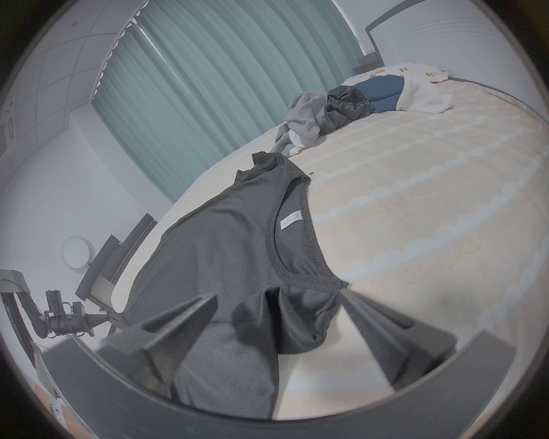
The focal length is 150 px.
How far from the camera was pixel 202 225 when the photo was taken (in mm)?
346

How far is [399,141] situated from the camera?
0.600 feet

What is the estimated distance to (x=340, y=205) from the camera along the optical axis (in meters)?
0.168

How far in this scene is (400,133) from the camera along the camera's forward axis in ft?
0.637

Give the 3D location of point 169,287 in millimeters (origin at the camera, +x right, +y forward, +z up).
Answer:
(-201, 233, -129)

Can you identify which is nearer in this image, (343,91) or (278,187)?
(278,187)

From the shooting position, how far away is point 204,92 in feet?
3.974

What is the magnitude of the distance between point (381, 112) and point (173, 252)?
0.679 m

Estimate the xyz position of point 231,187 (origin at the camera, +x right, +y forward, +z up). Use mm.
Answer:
(-116, 389, 87)

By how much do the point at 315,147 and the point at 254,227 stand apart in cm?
25.3

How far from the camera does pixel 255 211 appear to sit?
0.845ft

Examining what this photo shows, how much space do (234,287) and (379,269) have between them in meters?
0.151

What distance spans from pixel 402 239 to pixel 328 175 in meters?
0.150

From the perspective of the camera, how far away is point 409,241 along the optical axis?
0.319 ft

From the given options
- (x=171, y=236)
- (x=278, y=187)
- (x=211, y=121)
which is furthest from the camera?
(x=211, y=121)

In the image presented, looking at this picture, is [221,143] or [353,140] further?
[221,143]

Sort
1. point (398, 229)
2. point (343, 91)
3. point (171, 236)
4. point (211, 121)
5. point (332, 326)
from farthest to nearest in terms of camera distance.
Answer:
point (211, 121) > point (171, 236) > point (343, 91) > point (398, 229) > point (332, 326)

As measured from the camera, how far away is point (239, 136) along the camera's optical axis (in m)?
1.521

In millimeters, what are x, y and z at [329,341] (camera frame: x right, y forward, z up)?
(39, 82, -86)

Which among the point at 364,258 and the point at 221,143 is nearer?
the point at 364,258

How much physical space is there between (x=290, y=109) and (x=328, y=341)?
1.751ft

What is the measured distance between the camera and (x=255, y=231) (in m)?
0.217

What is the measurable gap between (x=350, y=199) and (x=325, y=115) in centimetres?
30.4
